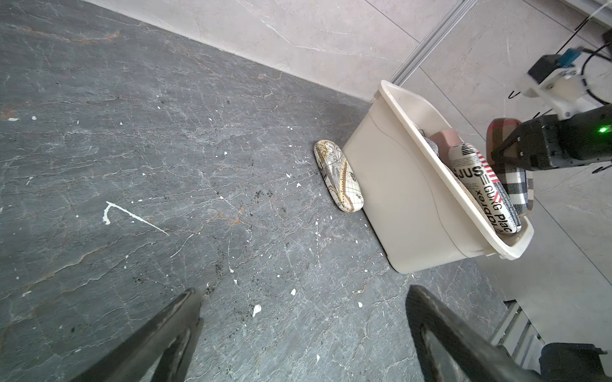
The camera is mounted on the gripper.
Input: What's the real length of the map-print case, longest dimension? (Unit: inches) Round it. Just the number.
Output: 6
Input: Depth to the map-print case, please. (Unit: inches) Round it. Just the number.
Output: 16
